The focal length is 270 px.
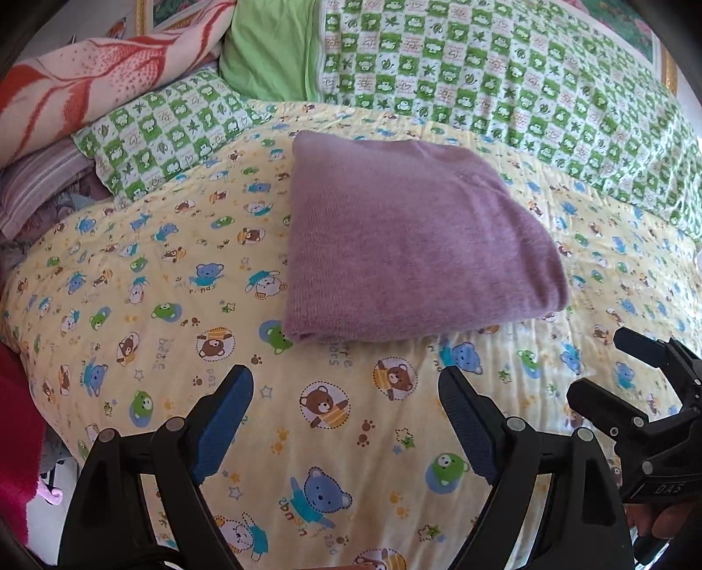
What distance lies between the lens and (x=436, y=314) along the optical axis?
169mm

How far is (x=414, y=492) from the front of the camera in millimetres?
117

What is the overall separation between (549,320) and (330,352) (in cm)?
21.7

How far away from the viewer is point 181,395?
14.6cm

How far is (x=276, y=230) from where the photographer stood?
11.02 inches

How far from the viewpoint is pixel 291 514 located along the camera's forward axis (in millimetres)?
107

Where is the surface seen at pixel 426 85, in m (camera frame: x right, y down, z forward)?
(0.150, -0.398, 0.415)

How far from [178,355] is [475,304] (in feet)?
0.72

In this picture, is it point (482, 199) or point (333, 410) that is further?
point (482, 199)

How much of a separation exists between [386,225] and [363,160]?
9.7cm

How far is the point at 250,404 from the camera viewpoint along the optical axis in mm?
149

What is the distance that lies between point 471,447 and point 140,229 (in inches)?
16.00

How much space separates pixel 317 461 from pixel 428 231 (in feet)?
0.55

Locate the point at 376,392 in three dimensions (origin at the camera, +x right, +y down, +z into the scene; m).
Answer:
(0.016, 0.068, 0.163)

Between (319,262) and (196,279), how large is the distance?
13.3 cm

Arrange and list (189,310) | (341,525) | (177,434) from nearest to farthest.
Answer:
(177,434)
(341,525)
(189,310)

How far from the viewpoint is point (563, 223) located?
12.97 inches

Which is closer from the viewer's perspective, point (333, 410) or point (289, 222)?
point (333, 410)

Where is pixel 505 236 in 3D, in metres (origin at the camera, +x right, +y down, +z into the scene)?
(0.130, -0.042, 0.199)

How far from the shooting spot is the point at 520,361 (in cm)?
18.4

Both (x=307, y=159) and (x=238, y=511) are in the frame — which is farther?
(x=307, y=159)

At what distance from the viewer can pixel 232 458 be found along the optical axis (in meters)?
0.12

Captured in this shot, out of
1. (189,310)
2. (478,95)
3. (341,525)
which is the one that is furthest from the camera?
(478,95)
